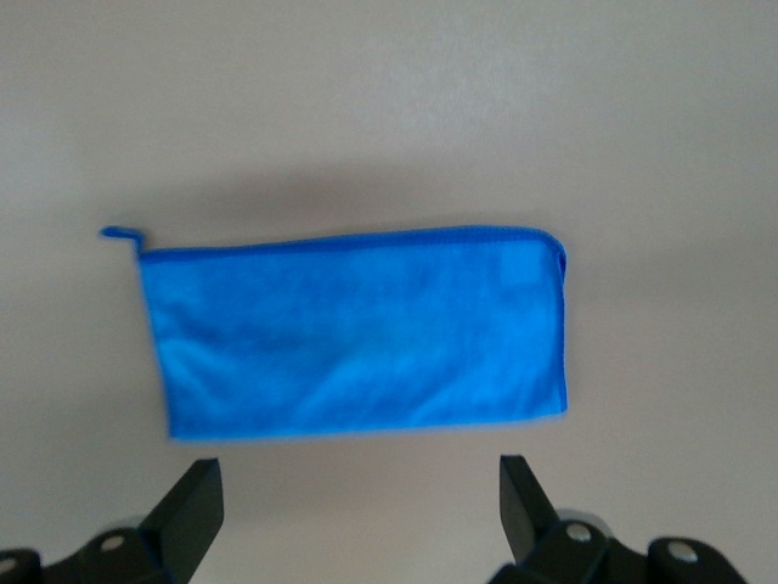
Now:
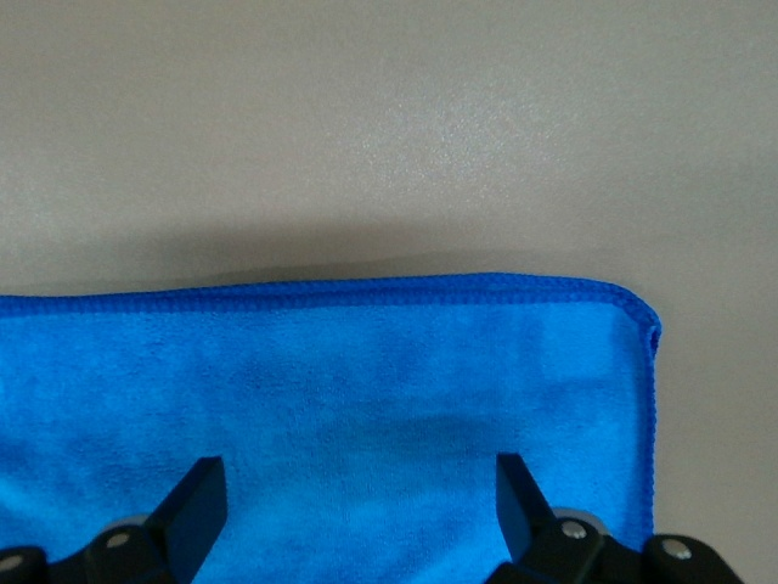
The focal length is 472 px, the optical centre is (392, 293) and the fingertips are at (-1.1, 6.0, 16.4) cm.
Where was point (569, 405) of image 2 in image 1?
[517, 299]
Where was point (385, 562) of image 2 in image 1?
[415, 390]
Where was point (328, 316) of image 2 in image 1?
[381, 253]
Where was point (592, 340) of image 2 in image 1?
[530, 262]
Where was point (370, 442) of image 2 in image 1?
[405, 322]
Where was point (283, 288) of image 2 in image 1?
[356, 238]
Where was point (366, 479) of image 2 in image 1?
[403, 343]
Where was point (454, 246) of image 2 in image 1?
[453, 195]
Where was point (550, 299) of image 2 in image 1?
[505, 239]
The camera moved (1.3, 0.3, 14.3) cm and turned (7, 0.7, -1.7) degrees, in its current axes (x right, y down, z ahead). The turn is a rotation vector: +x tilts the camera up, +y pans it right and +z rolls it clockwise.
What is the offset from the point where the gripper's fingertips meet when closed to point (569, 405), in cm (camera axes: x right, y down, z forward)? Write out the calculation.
Match in image 1: (517, 299)
Lens distortion: small
Corrected for the turn = (517, 299) rotated by (-7, -0.7, 1.7) degrees = (511, 361)
Disparity in x = 511 − 569 = -58 px
Pixels from centre = 511 − 392 = 119 px
Depth = (focal length × move right − pixels from centre × move ahead) ÷ disparity = (472 × 1.3 − 119 × 14.3) ÷ (-58) = (613.6 − 1701.7) ÷ (-58) = -1088.1 ÷ (-58) = 18.8 cm
Right of the camera = (x − centre x) × depth ÷ focal length = (569 − 392) × 18.8 ÷ 472 = 7.0 cm
Down from the camera = (y − centre y) × depth ÷ focal length = (405 − 293) × 18.8 ÷ 472 = 4.5 cm
From the fingertips = (right, down, depth) − fingertips = (7.0, 4.5, 18.8) − (-1.1, 6.0, 16.4) = (8.1, -1.5, 2.4) cm
Is that point where the fingertips would close? no
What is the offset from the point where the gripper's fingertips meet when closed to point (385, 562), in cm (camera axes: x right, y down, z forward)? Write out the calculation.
Match in image 1: (415, 390)
Lens distortion: small
Corrected for the turn = (415, 390) rotated by (-7, -0.7, 1.7) degrees = (406, 452)
Disparity in y = 452 − 562 = -110 px
Pixels from centre = 452 − 293 = 159 px
Depth = (focal length × move down − pixels from centre × move ahead) ÷ disparity = (472 × 0.3 − 159 × 14.3) ÷ (-110) = (141.6 − 2273.7) ÷ (-110) = -2132.1 ÷ (-110) = 19.4 cm
Right of the camera = (x − centre x) × depth ÷ focal length = (385 − 392) × 19.4 ÷ 472 = -0.3 cm
Down from the camera = (y − centre y) × depth ÷ focal length = (562 − 293) × 19.4 ÷ 472 = 11.1 cm
From the fingertips = (right, down, depth) − fingertips = (-0.3, 11.1, 19.4) − (-1.1, 6.0, 16.4) = (0.8, 5.1, 3.0) cm
Is that point where the fingertips would close? no
